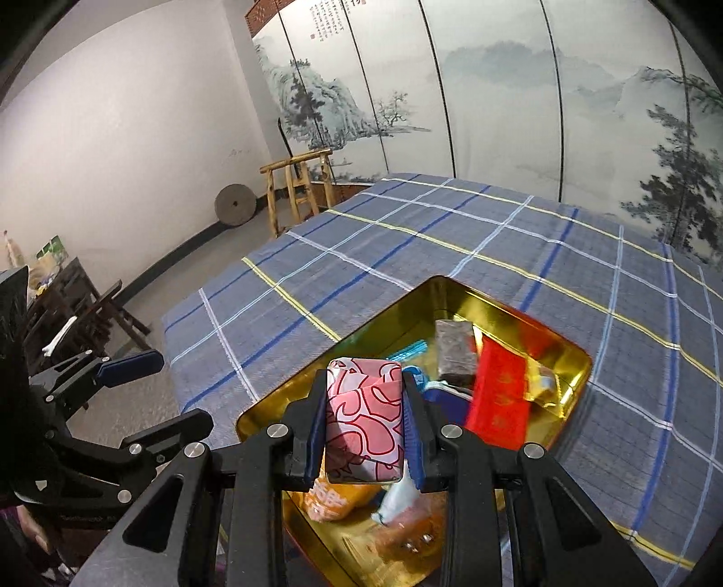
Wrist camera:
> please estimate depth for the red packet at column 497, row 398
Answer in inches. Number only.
7.1
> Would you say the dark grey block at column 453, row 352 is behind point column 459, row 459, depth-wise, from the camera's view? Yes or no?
yes
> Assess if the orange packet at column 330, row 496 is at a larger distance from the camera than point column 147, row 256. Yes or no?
no
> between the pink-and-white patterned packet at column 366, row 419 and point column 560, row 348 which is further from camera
point column 560, row 348
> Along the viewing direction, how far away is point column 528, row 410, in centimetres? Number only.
17.7
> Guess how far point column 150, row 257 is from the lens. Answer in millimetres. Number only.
2338
